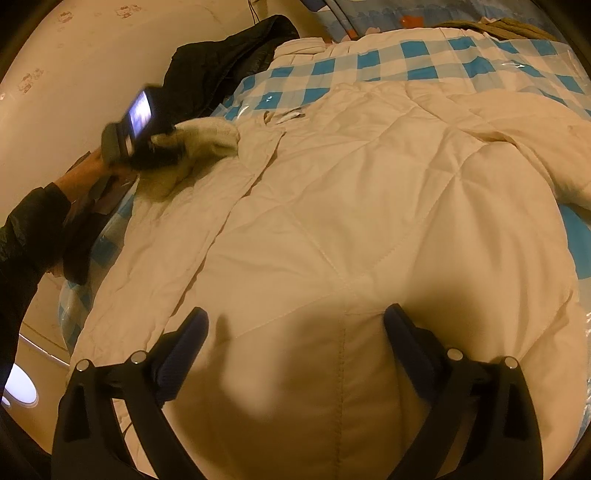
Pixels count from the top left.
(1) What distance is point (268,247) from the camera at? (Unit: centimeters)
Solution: About 17.8 centimeters.
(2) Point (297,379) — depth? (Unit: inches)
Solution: I'd say 4.1 inches.
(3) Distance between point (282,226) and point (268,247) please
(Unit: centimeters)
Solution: approx 2.1 centimeters
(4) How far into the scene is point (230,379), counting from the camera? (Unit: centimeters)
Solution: 12.1 centimeters.
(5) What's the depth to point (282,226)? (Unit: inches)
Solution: 7.3 inches, roughly.
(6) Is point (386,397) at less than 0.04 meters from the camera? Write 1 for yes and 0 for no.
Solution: 0
